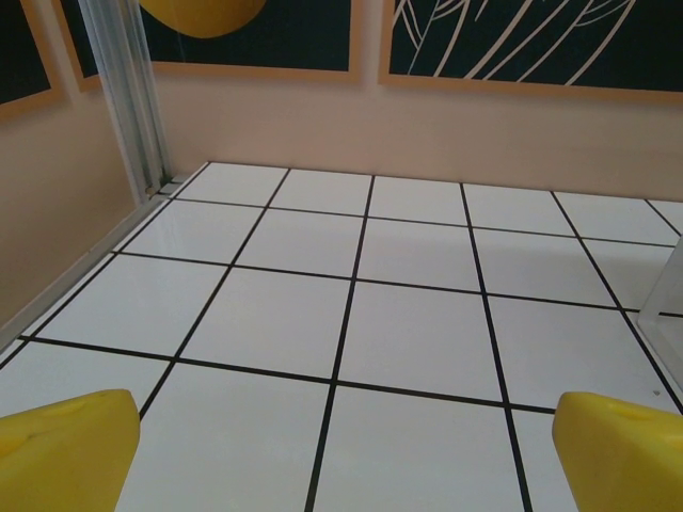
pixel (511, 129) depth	443 mm
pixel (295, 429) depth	223 mm
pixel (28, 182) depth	350 mm
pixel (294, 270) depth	338 mm
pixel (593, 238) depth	390 mm
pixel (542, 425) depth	229 mm
